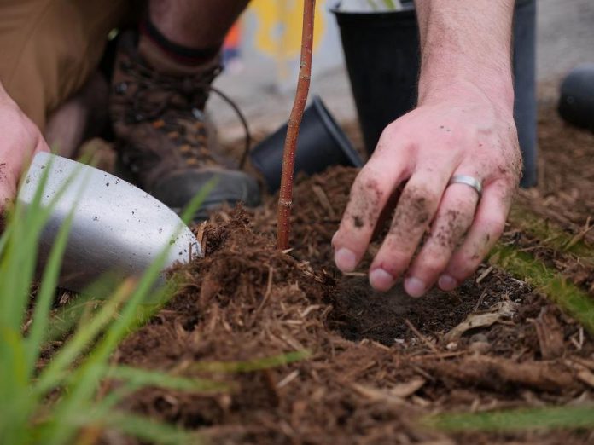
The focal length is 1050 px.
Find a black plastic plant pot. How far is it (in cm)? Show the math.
Position in the image: (309, 147)
Opposite edges: (253, 165), (344, 134)
Span in the image = √((344 - 253)² + (165 - 134)²) = 96 px
True span ≈ 10.4 cm
Distance from the camera = focal length · true span / span in the image = 1050 · 10.4 / 96 = 113.8 cm
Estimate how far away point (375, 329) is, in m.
0.776
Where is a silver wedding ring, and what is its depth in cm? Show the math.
Position in the image: (468, 182)
Opposite edges: (451, 176), (481, 187)
Span in the image = √((481 - 451)² + (187 - 176)²) = 32 px
True span ≈ 2.0 cm
Distance from the camera = focal length · true span / span in the image = 1050 · 2.0 / 32 = 65.6 cm
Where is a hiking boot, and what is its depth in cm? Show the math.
Position in the image: (171, 134)
Opposite edges: (119, 43), (218, 205)
Span in the image = √((218 - 119)² + (205 - 43)²) = 190 px
True span ≈ 20.7 cm
Distance from the camera = focal length · true span / span in the image = 1050 · 20.7 / 190 = 114.4 cm
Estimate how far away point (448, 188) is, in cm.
66.1
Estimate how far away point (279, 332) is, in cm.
65.3
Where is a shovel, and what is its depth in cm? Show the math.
Position in the image: (104, 222)
Opposite edges: (22, 185), (188, 260)
Span in the image = √((188 - 22)² + (260 - 185)²) = 182 px
True span ≈ 13.3 cm
Distance from the camera = focal length · true span / span in the image = 1050 · 13.3 / 182 = 76.7 cm
